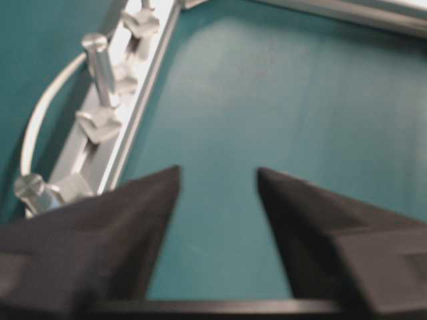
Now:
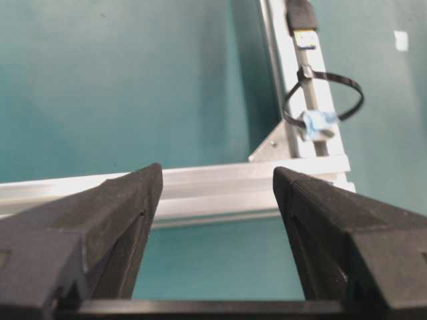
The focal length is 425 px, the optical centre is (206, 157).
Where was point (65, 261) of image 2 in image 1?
on the gripper
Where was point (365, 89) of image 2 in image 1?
out of view
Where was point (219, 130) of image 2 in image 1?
out of view
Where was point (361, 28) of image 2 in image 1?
out of view
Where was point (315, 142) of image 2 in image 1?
out of view
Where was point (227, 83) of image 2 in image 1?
out of view
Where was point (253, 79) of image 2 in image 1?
out of view
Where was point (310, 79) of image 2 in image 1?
out of view
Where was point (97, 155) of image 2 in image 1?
out of view
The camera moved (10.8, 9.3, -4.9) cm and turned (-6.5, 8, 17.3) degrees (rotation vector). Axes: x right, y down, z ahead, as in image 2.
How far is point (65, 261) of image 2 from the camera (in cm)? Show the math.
Same point in image 1: it moves with the camera, so can't triangulate
Depth ≈ 8.8 cm
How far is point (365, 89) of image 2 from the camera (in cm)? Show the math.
Same point in image 1: out of view, so can't triangulate
Depth ≈ 32.0 cm
